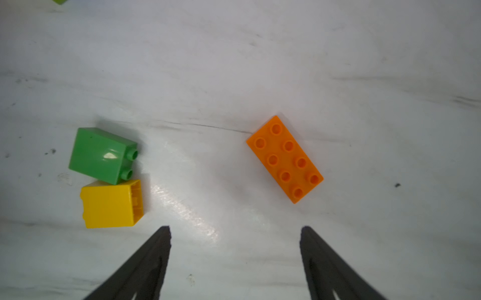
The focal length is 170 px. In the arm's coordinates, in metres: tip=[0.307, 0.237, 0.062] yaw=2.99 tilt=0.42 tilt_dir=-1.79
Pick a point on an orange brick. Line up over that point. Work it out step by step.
Orange brick: pixel (273, 144)
Going straight down, the gripper lands at: (234, 202)
Error right in the image ≈ 0.030 m
Error up in the image ≈ 0.049 m
Image right, in the arm's axes = (cos(yaw), sin(yaw)) = (cos(2.99), sin(2.99)) = (-0.989, 0.151)
Image up, in the arm's axes = (-sin(yaw), cos(yaw)) = (-0.151, -0.989)
Move = error right × image right + error up × image up = 0.030 × (-0.989, 0.151) + 0.049 × (-0.151, -0.989) = (-0.037, -0.044) m
New position = tip + move = (0.307, 0.237) + (-0.037, -0.044) = (0.270, 0.193) m
Length of the move = √((-0.037)² + (-0.044)²) = 0.057 m
Already lined up (within 0.02 m)? 0.057 ≥ 0.02, so no
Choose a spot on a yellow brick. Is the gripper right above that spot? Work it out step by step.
Yellow brick: pixel (112, 203)
Going straight down, the gripper lands at: (234, 202)
Error right in the image ≈ -0.096 m
Error up in the image ≈ 0.005 m
Image right, in the arm's axes = (cos(yaw), sin(yaw)) = (cos(2.99), sin(2.99)) = (-0.989, 0.151)
Image up, in the arm's axes = (-sin(yaw), cos(yaw)) = (-0.151, -0.989)
Move = error right × image right + error up × image up = -0.096 × (-0.989, 0.151) + 0.005 × (-0.151, -0.989) = (0.094, -0.019) m
New position = tip + move = (0.307, 0.237) + (0.094, -0.019) = (0.401, 0.218) m
Length of the move = √(0.094² + (-0.019)²) = 0.096 m
Lined up (within 0.02 m)? 0.096 ≥ 0.02, so no
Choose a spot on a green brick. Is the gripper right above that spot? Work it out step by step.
Green brick: pixel (104, 153)
Going straight down, the gripper lands at: (234, 202)
Error right in the image ≈ -0.100 m
Error up in the image ≈ 0.041 m
Image right, in the arm's axes = (cos(yaw), sin(yaw)) = (cos(2.99), sin(2.99)) = (-0.989, 0.151)
Image up, in the arm's axes = (-sin(yaw), cos(yaw)) = (-0.151, -0.989)
Move = error right × image right + error up × image up = -0.100 × (-0.989, 0.151) + 0.041 × (-0.151, -0.989) = (0.093, -0.056) m
New position = tip + move = (0.307, 0.237) + (0.093, -0.056) = (0.400, 0.181) m
Length of the move = √(0.093² + (-0.056)²) = 0.109 m
Lined up (within 0.02 m)? 0.109 ≥ 0.02, so no
